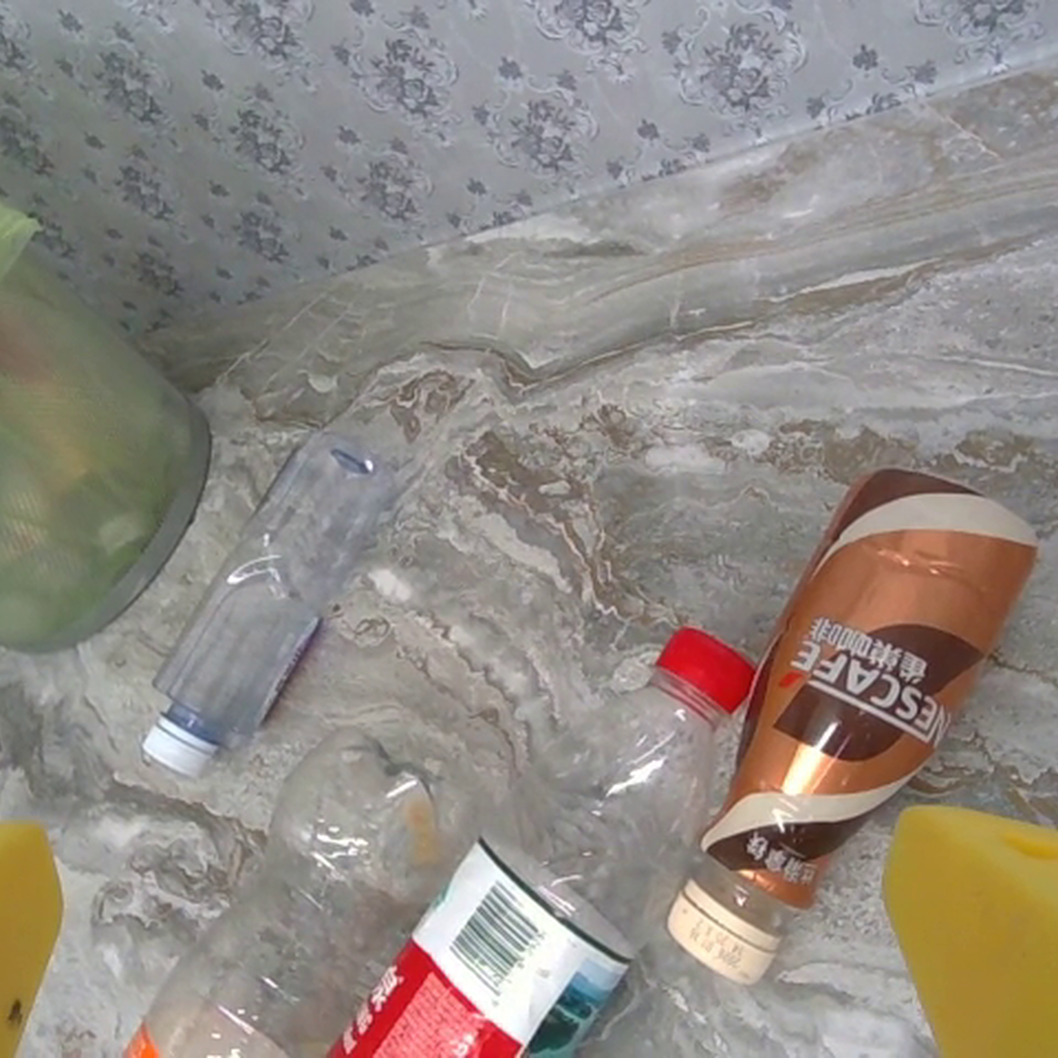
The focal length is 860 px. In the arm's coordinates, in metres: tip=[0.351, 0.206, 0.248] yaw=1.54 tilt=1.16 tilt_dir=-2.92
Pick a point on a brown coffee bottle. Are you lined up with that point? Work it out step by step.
Brown coffee bottle: pixel (867, 684)
Going straight down, the gripper lands at: (861, 1051)
Gap right in the picture ≈ 0.035 m
Gap up in the picture ≈ 0.085 m
Picture right, in the arm's axes = (cos(yaw), sin(yaw)) = (cos(1.54), sin(1.54)) = (0.031, 1.000)
Picture up, in the arm's axes = (-sin(yaw), cos(yaw)) = (-1.000, 0.031)
Move = gap right · picture right + gap up · picture up = 0.035 · (0.031, 1.000) + 0.085 · (-1.000, 0.031) = (-0.084, 0.038) m
Target = tip + move = (0.351, 0.206) + (-0.084, 0.038) = (0.267, 0.244) m
Distance to move = √((-0.084)² + 0.038²) = 0.092 m
Lined up (within 0.02 m)? 0.092 ≥ 0.02, so no
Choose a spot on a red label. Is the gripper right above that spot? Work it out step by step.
Red label: pixel (490, 957)
Going straight down, the gripper lands at: (861, 1051)
Gap right in the picture ≈ -0.090 m
Gap up in the picture ≈ 0.025 m
Picture right, in the arm's axes = (cos(yaw), sin(yaw)) = (cos(1.54), sin(1.54)) = (0.031, 1.000)
Picture up, in the arm's axes = (-sin(yaw), cos(yaw)) = (-1.000, 0.031)
Move = gap right · picture right + gap up · picture up = -0.090 · (0.031, 1.000) + 0.025 · (-1.000, 0.031) = (-0.028, -0.089) m
Target = tip + move = (0.351, 0.206) + (-0.028, -0.089) = (0.323, 0.117) m
Distance to move = √((-0.028)² + (-0.089)²) = 0.093 m
Lined up (within 0.02 m)? 0.093 ≥ 0.02, so no
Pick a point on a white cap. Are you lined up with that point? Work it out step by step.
White cap: pixel (181, 743)
Going straight down, the gripper lands at: (861, 1051)
Gap right in the picture ≈ -0.261 m
Gap up in the picture ≈ 0.138 m
Picture right, in the arm's axes = (cos(yaw), sin(yaw)) = (cos(1.54), sin(1.54)) = (0.031, 1.000)
Picture up, in the arm's axes = (-sin(yaw), cos(yaw)) = (-1.000, 0.031)
Move = gap right · picture right + gap up · picture up = -0.261 · (0.031, 1.000) + 0.138 · (-1.000, 0.031) = (-0.146, -0.257) m
Target = tip + move = (0.351, 0.206) + (-0.146, -0.257) = (0.205, -0.051) m
Distance to move = √((-0.146)² + (-0.257)²) = 0.296 m
Lined up (within 0.02 m)? 0.296 ≥ 0.02, so no
